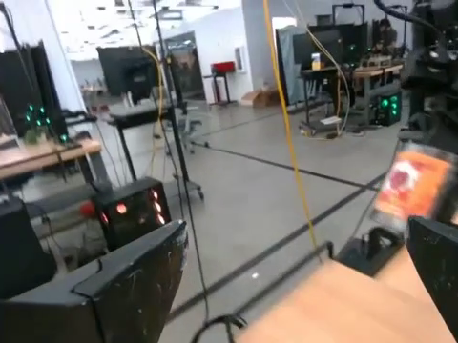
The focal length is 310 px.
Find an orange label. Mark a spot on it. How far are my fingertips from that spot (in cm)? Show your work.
Where the fingertips would meet: at (294, 228), depth ≈ 11.0 cm
Orange label: at (417, 174), depth ≈ 29.8 cm
Ahead = object depth − fingertip depth = 29.8 − 11.0 = 18.8 cm
Right of the fingertips ≈ 13.7 cm
Down from the fingertips ≈ -1.9 cm
Straight-line distance = √(ahead² + right² + down²) = √(18.8² + 13.7² + (-1.9)²) = 23.3 cm
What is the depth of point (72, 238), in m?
2.526
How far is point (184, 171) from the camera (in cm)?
314.5
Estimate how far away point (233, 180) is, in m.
3.440
